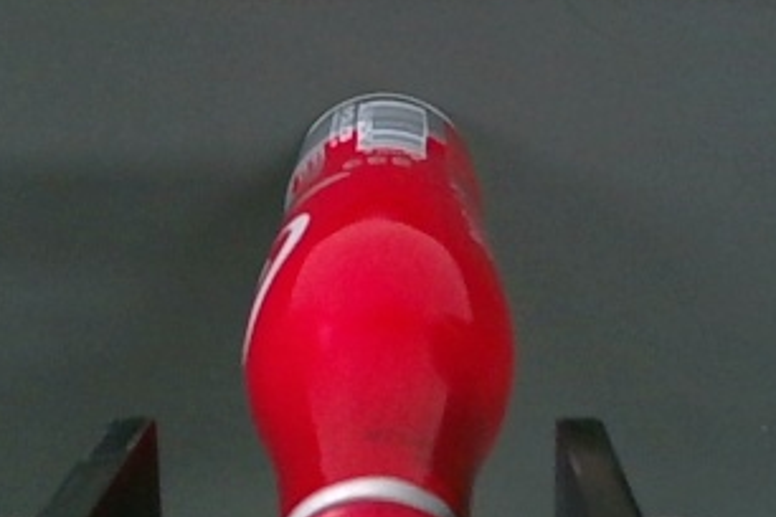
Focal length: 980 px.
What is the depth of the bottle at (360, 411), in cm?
16.0
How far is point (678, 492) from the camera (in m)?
0.320
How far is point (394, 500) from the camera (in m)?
0.126
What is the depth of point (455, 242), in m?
0.185
